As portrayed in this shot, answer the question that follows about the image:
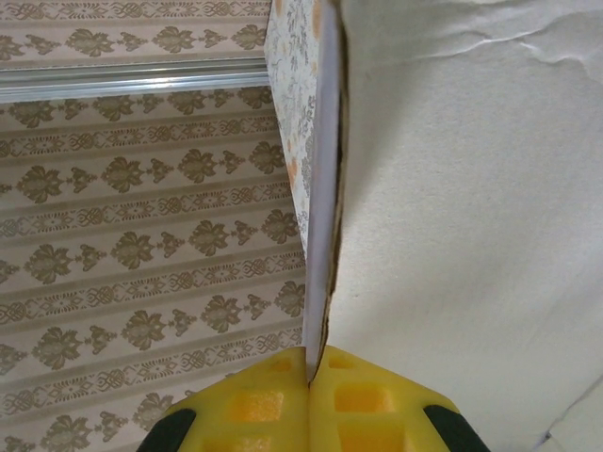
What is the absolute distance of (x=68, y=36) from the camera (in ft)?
1.90

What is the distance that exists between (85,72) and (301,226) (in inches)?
18.87

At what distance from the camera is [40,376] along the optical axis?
23.16 inches

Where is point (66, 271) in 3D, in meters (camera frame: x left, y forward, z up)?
(0.407, 0.624, -0.079)

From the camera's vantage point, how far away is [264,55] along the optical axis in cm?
72.4

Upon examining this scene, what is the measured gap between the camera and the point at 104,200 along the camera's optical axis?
0.66m

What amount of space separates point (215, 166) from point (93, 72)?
0.27m

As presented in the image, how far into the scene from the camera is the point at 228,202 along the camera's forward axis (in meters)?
0.71

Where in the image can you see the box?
(325, 188)

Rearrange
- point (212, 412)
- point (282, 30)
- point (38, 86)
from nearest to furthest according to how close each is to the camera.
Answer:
point (212, 412)
point (282, 30)
point (38, 86)

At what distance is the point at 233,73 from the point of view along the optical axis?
2.369 ft

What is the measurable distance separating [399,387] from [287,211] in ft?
2.18

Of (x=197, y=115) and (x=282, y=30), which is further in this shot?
(x=197, y=115)

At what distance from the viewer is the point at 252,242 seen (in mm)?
704

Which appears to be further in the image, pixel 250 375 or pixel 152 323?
pixel 152 323

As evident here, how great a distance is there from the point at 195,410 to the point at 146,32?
0.69m

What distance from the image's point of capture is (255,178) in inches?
28.59

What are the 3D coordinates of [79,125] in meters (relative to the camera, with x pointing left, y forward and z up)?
(0.412, 0.668, 0.184)
